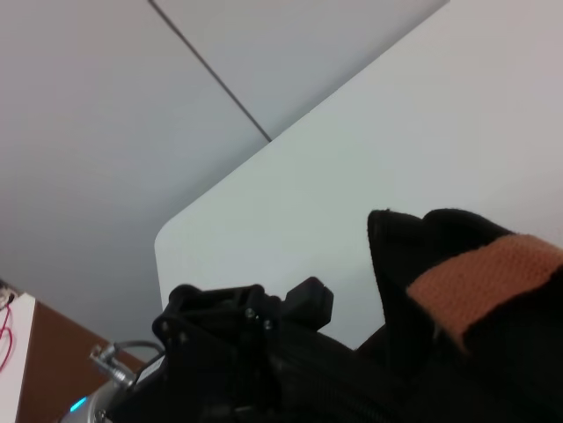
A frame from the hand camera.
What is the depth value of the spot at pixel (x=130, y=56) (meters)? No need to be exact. 0.57 meters
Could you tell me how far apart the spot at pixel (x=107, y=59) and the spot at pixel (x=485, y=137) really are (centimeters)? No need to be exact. 39 centimeters
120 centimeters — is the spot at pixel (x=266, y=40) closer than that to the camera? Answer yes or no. Yes
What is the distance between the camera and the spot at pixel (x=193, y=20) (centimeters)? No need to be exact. 56 centimeters
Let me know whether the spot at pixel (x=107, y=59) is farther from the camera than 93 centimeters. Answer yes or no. No
